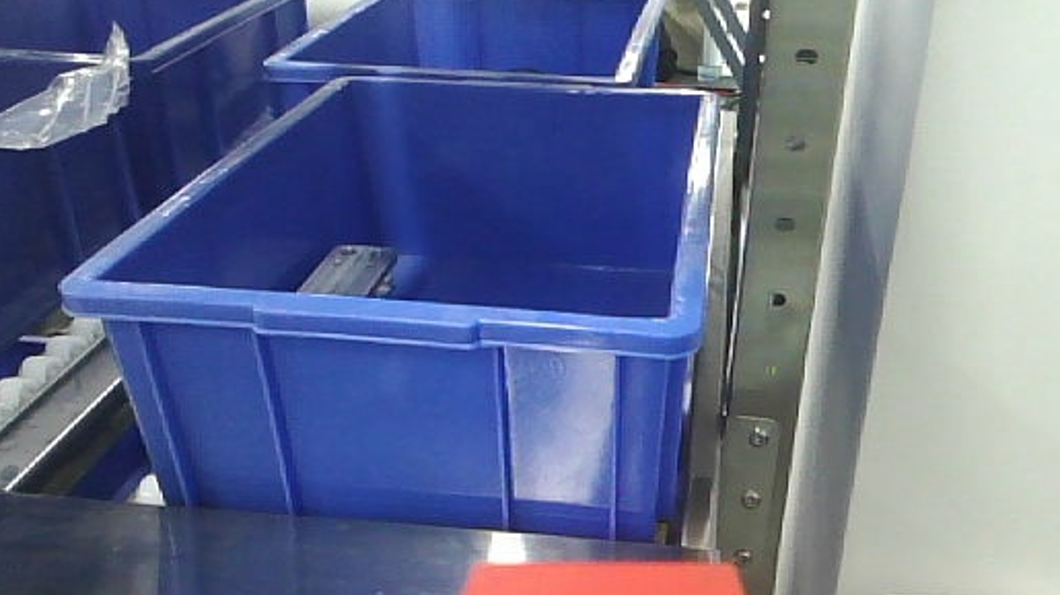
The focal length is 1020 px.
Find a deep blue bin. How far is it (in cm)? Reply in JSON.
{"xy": [509, 390], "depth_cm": 56.6}
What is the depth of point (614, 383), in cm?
55.3
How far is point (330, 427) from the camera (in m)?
0.597
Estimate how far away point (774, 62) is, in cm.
60.2
